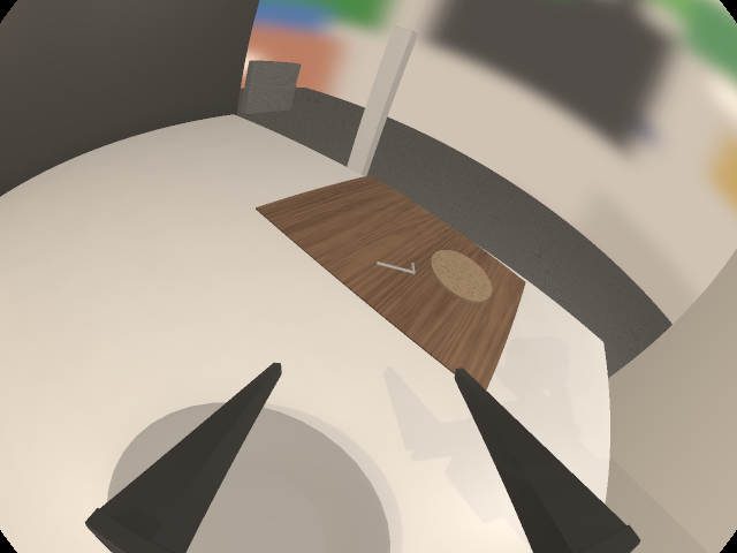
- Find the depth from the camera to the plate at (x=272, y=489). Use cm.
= 14.1
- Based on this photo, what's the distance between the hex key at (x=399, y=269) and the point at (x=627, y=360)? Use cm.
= 257.6
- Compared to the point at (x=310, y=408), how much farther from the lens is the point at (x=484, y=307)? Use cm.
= 15.0
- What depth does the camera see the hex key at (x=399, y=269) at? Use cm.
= 34.4
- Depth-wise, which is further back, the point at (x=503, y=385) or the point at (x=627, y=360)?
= point at (x=627, y=360)
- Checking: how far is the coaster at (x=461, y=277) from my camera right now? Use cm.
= 37.2
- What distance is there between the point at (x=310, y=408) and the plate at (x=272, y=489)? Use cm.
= 7.2
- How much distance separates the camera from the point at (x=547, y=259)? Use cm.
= 222.9
